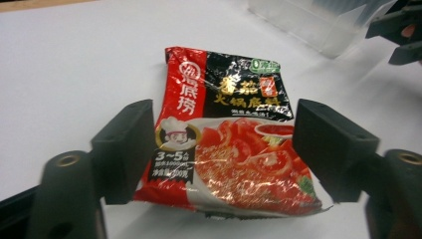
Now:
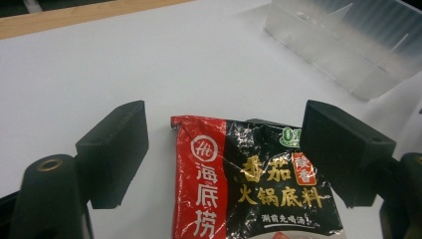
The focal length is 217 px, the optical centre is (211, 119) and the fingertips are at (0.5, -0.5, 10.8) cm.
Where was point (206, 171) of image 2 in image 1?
[190, 84]
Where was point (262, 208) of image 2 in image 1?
[232, 107]
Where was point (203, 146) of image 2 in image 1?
[189, 69]
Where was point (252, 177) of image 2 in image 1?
[227, 92]
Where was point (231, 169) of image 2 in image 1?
[210, 85]
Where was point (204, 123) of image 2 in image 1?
[190, 53]
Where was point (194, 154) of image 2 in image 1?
[181, 72]
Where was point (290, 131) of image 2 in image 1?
[257, 62]
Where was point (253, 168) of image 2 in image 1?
[227, 85]
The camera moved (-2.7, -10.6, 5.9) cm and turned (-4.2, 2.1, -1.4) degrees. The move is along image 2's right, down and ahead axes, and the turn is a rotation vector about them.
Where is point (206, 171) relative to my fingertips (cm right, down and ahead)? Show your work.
Match in image 1: (190, 84)
Lens distortion: small
With the camera's turn undone = (190, 84) rotated by (4.2, -2.1, 1.4) degrees = (183, 67)
Disparity in y = 67 - 171 = -104 px
Pixels from centre = 67 - 119 = -52 px
Depth = (focal length * move down - pixels from centre * move ahead) / disparity = (217 * (-10.6) - (-52) * 5.9) / (-104) = (-2300.2 - (-306.8)) / (-104) = -1993.4 / (-104) = 19.2 cm
Right of the camera = (x - centre x) * depth / focal length = (206 - 211) * 19.2 / 217 = -0.4 cm
Down from the camera = (y - centre y) * depth / focal length = (171 - 119) * 19.2 / 217 = 4.6 cm
From the fingertips = (right, down, depth) - fingertips = (-0.4, 4.6, 19.2) - (0.5, -0.5, 10.8) = (-0.9, 5.1, 8.4) cm
Would closing now pinch that exact spot? no
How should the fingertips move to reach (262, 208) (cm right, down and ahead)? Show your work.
Match in image 1: (232, 107)
Lens distortion: small
With the camera's turn undone = (232, 107) rotated by (4.2, -2.1, 1.4) degrees = (225, 91)
Disparity in y = 91 - 208 = -117 px
Pixels from centre = 91 - 119 = -28 px
Depth = (focal length * move down - pixels from centre * move ahead) / disparity = (217 * (-10.6) - (-28) * 5.9) / (-117) = (-2300.2 - (-165.2)) / (-117) = -2135 / (-117) = 18.2 cm
Right of the camera = (x - centre x) * depth / focal length = (262 - 211) * 18.2 / 217 = 4.3 cm
Down from the camera = (y - centre y) * depth / focal length = (208 - 119) * 18.2 / 217 = 7.5 cm
From the fingertips = (right, down, depth) - fingertips = (4.3, 7.5, 18.2) - (0.5, -0.5, 10.8) = (3.8, 8.0, 7.4) cm
Would closing now pinch that exact spot? no
